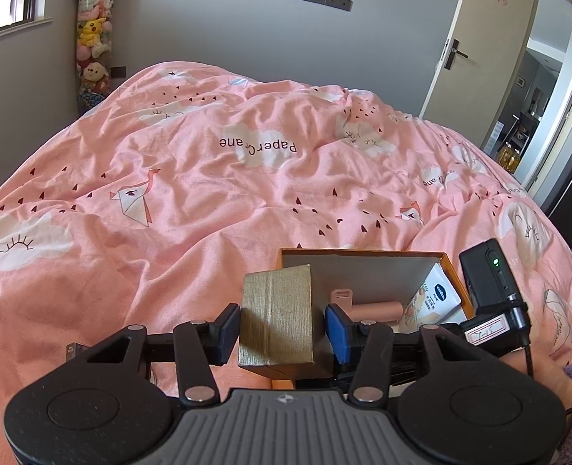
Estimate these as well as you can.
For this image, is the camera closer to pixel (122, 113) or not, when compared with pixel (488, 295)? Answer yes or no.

no

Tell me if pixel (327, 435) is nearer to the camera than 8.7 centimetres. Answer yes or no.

yes

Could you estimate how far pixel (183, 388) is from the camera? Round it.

6 centimetres

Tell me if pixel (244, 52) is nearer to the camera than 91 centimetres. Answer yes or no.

no

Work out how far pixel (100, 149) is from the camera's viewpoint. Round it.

49 centimetres

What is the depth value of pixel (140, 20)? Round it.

137 centimetres

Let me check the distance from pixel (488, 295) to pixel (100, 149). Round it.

65 centimetres

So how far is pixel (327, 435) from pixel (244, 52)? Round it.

206 centimetres

